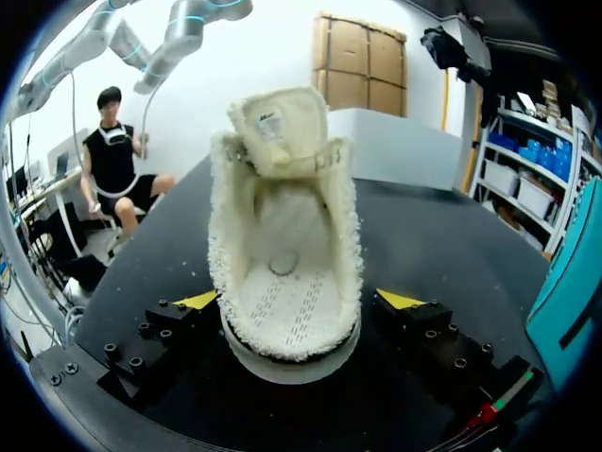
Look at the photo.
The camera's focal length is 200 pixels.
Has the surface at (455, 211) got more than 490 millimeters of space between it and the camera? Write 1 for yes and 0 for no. 0
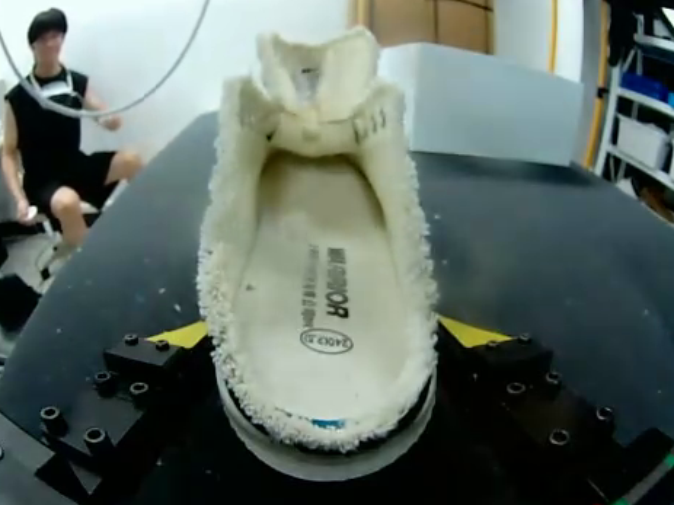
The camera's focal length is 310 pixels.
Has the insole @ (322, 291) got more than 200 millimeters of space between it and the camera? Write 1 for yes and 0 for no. 0
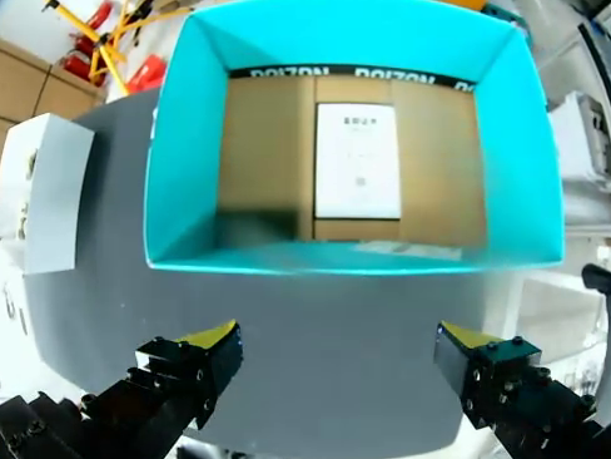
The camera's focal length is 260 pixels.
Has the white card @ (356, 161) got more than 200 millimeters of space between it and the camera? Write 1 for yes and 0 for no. 1
